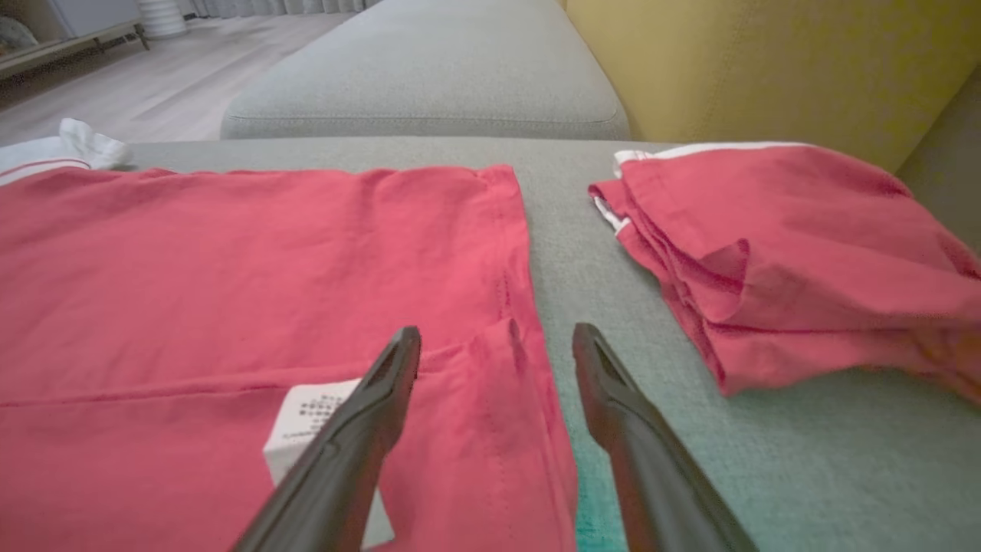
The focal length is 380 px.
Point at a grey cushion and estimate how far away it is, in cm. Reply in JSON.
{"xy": [438, 67], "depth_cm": 49.2}
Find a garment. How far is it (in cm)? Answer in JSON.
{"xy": [209, 288], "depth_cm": 16.4}
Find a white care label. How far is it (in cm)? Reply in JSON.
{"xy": [311, 401], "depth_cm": 11.2}
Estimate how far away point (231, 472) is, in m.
0.113
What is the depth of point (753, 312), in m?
0.128
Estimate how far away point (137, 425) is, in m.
0.120
